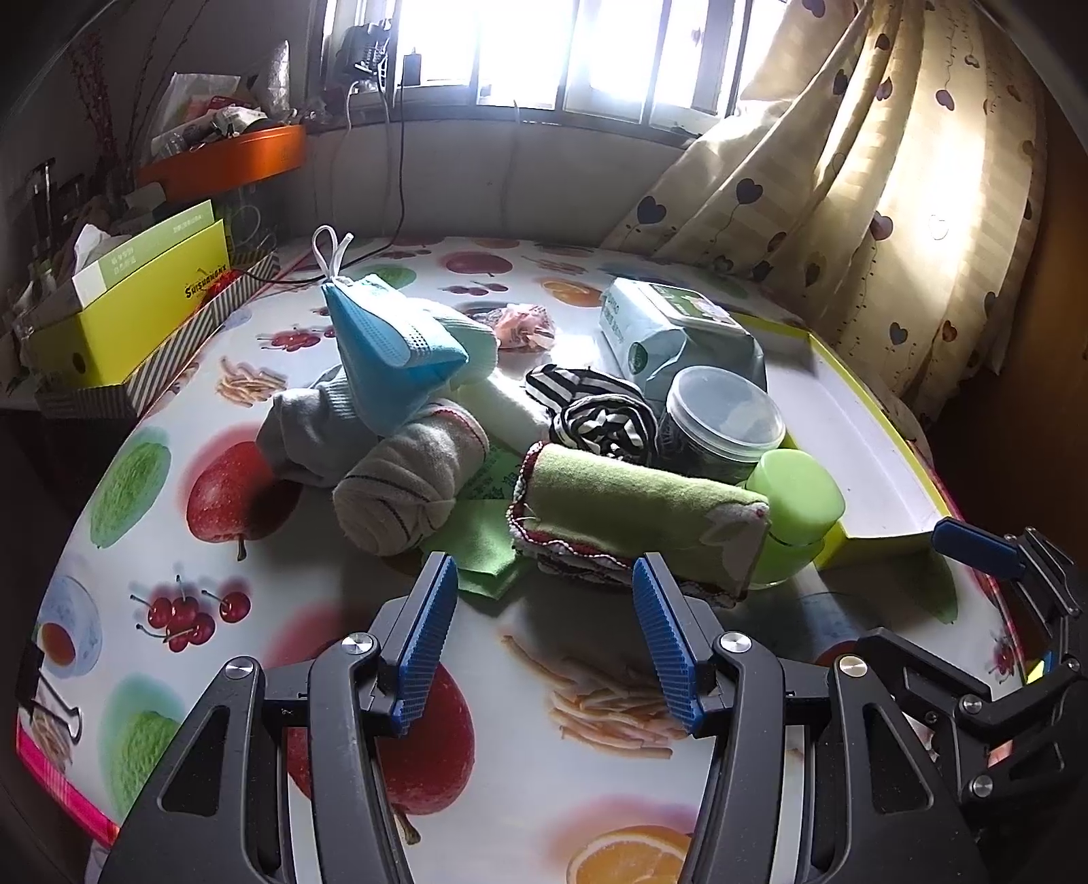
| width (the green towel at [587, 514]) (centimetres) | 5.0 |
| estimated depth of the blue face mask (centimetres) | 15.5 |
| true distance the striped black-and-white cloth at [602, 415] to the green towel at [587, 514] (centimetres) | 7.1 |
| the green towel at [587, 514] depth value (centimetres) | 17.5 |
